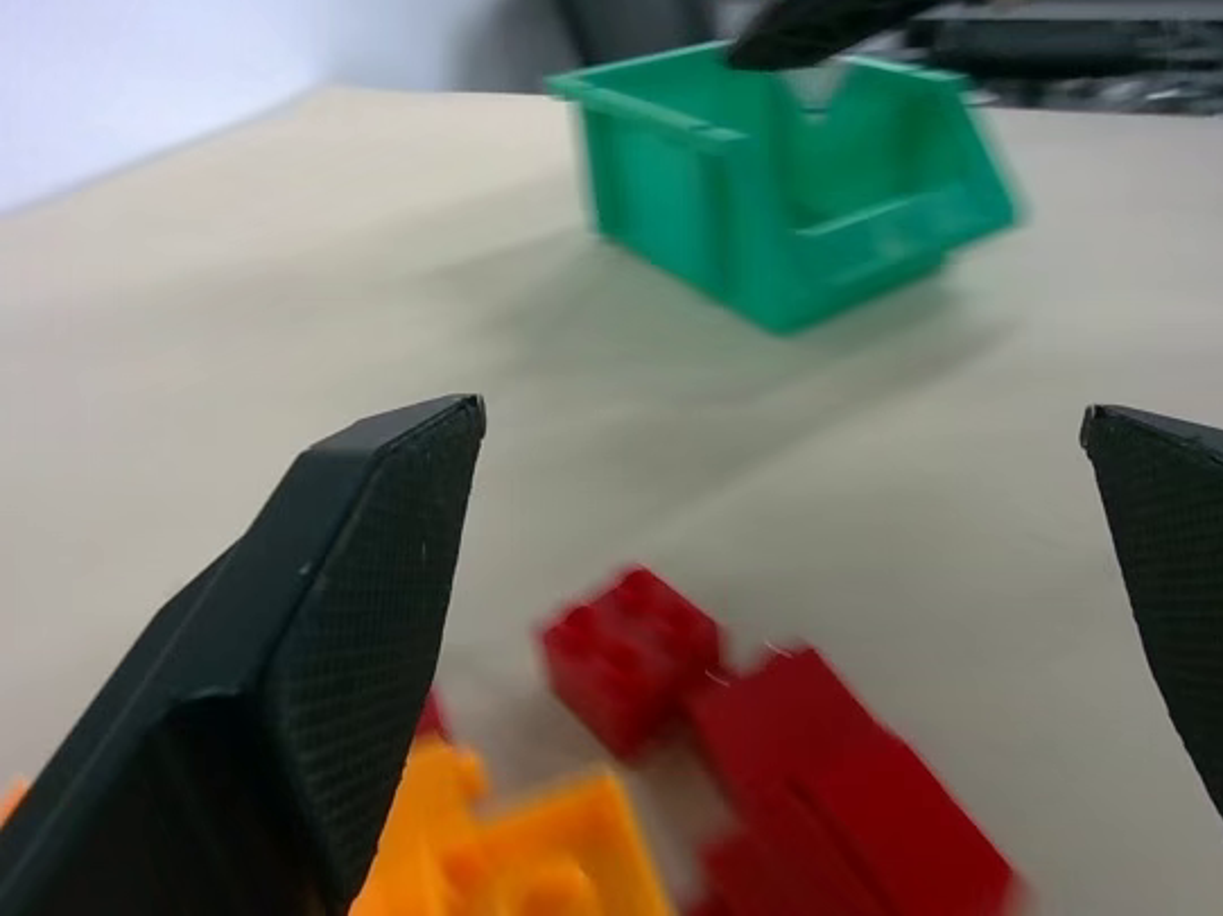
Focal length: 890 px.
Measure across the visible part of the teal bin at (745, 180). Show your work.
Actual size ≈ 18.5 cm
Opposite edges: (599, 229), (966, 108)
Apparent size = √((966 - 599)² + (229 - 108)²) = 386 px
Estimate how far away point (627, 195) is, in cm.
42.6
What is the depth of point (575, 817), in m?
0.153
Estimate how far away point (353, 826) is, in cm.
6.7
